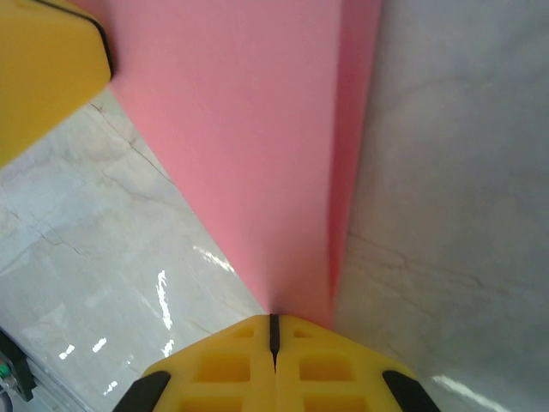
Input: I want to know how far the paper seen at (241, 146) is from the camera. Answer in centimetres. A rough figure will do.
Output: approximately 8 centimetres
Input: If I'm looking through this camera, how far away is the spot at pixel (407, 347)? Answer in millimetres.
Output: approximately 76 millimetres
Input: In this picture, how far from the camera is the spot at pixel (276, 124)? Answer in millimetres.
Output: approximately 70 millimetres
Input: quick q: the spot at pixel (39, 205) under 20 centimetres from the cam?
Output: yes
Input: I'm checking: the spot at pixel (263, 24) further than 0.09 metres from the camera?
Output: no
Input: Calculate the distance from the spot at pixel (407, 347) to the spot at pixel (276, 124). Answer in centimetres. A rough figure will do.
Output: approximately 6 centimetres
